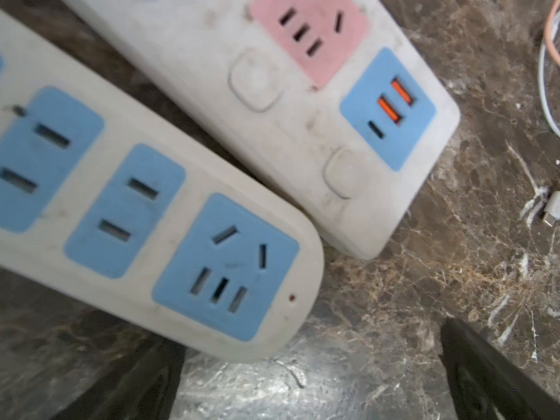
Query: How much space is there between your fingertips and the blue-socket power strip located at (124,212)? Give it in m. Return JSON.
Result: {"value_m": 0.071}
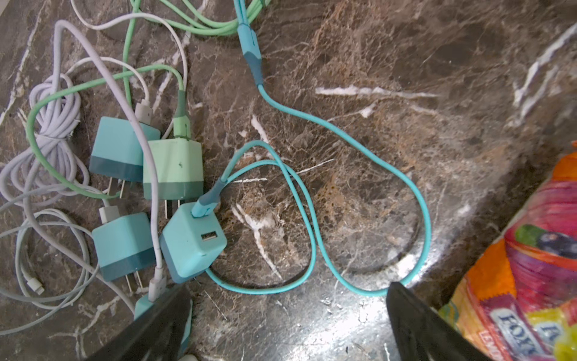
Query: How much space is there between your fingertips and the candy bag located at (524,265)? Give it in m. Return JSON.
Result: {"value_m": 0.133}
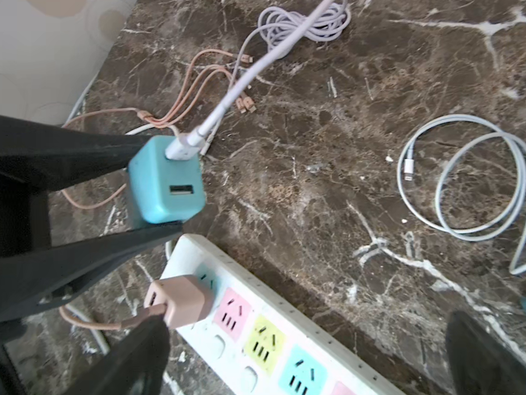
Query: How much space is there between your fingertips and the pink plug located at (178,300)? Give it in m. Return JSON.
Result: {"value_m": 0.215}
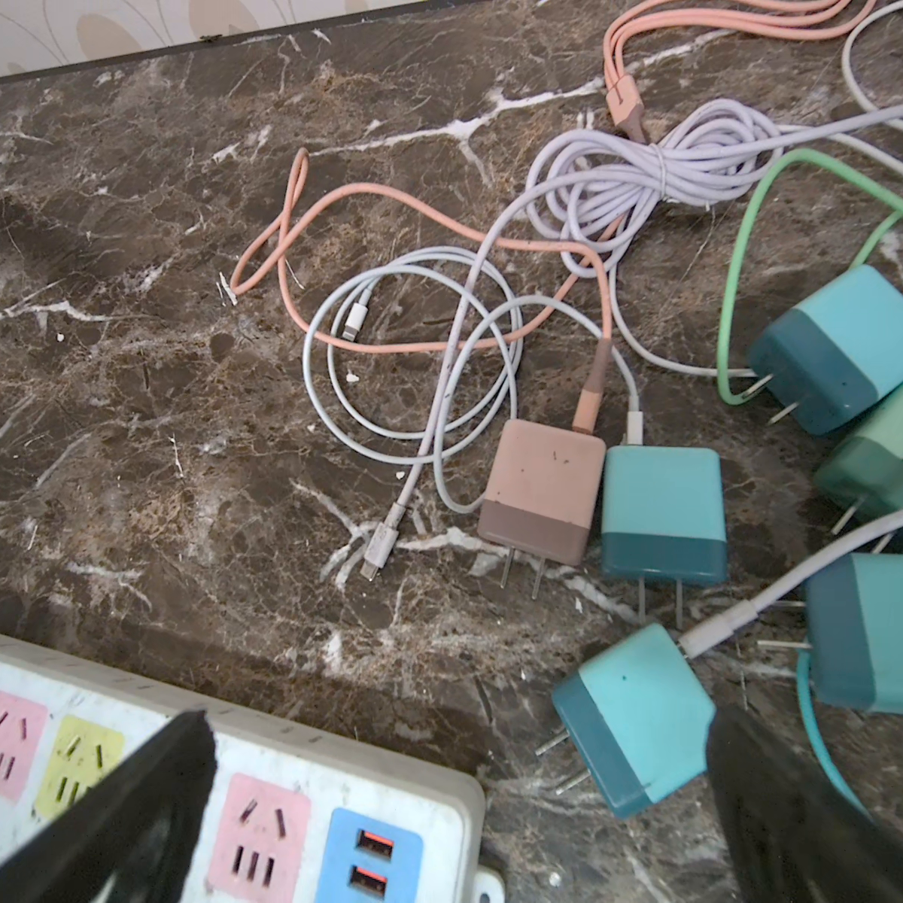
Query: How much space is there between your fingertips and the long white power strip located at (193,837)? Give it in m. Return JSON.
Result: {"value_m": 0.048}
